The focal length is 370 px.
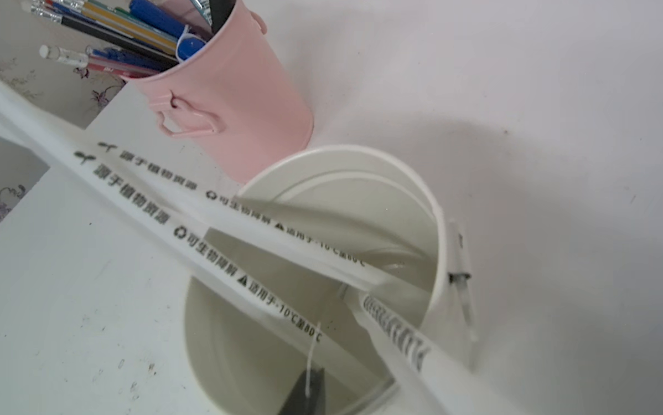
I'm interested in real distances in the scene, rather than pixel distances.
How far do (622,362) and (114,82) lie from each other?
2.081 feet

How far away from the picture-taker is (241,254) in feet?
0.52

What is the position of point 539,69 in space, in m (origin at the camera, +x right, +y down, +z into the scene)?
(0.160, -0.099, 0.263)

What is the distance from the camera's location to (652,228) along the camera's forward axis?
19.0 cm

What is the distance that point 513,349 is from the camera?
19.3 centimetres

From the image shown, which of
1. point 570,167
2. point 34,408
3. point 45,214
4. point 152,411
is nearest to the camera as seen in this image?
point 570,167

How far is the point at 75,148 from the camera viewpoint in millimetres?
125

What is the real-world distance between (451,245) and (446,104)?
0.19 m

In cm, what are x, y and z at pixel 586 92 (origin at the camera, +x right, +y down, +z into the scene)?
(18.0, -7.5, 23.9)

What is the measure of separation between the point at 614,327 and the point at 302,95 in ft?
0.94

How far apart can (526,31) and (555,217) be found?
6.38 inches

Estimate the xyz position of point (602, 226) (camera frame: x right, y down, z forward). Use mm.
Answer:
(156, 10, 200)

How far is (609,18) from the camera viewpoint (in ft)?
0.85

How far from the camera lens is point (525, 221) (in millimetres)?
219

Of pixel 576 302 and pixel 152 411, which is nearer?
pixel 576 302

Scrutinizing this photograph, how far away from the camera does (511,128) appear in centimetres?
25.0

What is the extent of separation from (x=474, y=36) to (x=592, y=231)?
18.5cm

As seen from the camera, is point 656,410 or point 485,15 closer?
point 656,410

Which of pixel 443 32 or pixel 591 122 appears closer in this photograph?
pixel 591 122

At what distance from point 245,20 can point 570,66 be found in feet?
0.77

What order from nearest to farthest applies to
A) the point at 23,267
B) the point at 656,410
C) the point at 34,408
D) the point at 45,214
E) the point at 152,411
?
the point at 656,410
the point at 152,411
the point at 34,408
the point at 23,267
the point at 45,214

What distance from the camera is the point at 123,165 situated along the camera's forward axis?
0.437 feet

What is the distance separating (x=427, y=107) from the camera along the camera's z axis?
0.29 m
